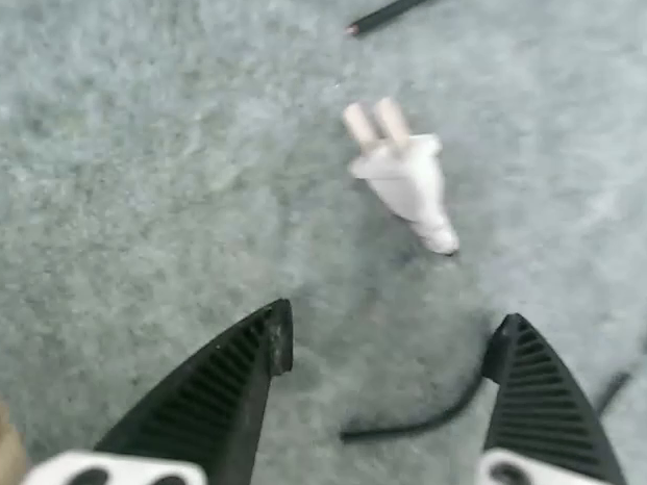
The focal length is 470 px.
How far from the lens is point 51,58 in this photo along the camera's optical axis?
11.0 centimetres

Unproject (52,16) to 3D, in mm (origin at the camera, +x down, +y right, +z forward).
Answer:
(-51, -61, 107)

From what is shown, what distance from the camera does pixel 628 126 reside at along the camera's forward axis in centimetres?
16.8

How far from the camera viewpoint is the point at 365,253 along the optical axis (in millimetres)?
150

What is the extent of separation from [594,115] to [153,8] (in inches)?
5.65

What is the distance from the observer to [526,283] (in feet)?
0.57

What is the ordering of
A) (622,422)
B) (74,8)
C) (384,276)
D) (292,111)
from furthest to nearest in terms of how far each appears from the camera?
(622,422)
(384,276)
(292,111)
(74,8)

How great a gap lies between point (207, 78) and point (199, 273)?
5.3 cm

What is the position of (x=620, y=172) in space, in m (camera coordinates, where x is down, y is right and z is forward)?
(-0.026, 0.111, 0.173)

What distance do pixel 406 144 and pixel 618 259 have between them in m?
0.11

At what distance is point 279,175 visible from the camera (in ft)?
0.44

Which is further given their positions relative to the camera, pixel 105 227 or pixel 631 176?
pixel 631 176

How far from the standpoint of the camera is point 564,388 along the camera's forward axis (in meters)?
0.09

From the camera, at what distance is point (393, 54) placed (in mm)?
134

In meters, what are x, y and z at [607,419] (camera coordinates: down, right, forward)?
(0.082, 0.131, 0.214)

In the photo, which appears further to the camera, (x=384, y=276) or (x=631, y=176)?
(x=631, y=176)

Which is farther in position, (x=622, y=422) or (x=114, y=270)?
(x=622, y=422)

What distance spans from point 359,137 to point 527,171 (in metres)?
0.06

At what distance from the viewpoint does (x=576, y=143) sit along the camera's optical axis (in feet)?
0.53

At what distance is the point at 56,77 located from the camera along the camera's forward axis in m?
0.11

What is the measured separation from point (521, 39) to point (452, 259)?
0.240 ft

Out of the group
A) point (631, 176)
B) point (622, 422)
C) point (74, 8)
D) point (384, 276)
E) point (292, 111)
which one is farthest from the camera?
point (622, 422)

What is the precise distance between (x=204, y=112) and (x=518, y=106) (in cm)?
9.9
